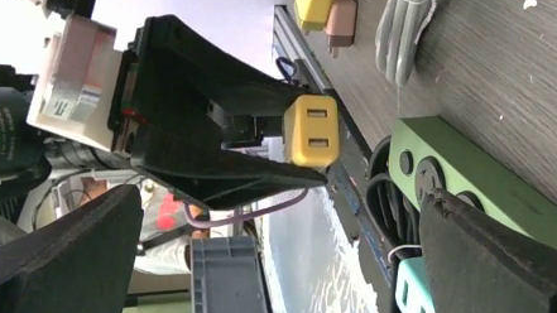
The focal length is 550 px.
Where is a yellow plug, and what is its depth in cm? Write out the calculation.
Position in the image: (311, 118)
Opposite edges: (311, 95), (311, 167)
Size in pixels = 167 − 95 = 72 px
Physical size ≈ 4.2 cm
Depth = focal length × physical size / size in pixels = 550 × 4.2 / 72 = 32.1 cm
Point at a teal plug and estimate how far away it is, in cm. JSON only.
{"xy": [414, 303], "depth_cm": 23.0}
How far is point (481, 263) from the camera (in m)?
0.100
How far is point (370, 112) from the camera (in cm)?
50.4
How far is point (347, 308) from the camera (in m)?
0.590
